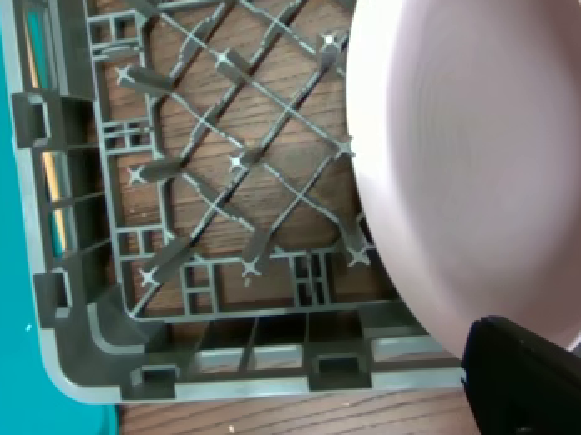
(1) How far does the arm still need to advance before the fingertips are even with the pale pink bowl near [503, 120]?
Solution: Approximately 13.0cm
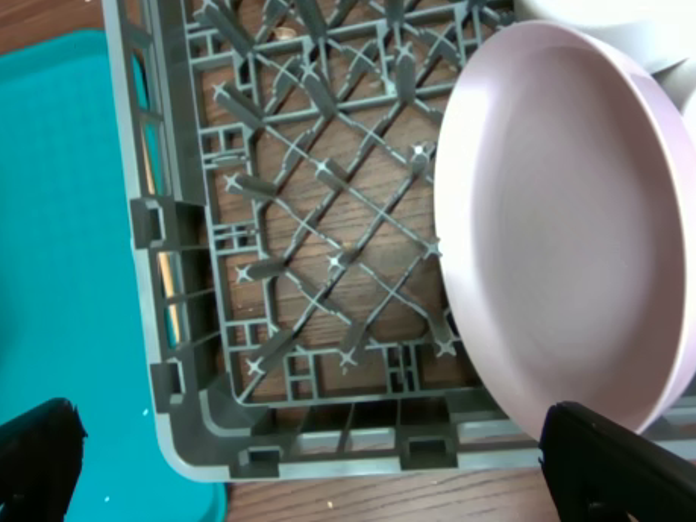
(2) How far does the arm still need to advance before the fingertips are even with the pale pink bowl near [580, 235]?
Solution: Approximately 12.7cm
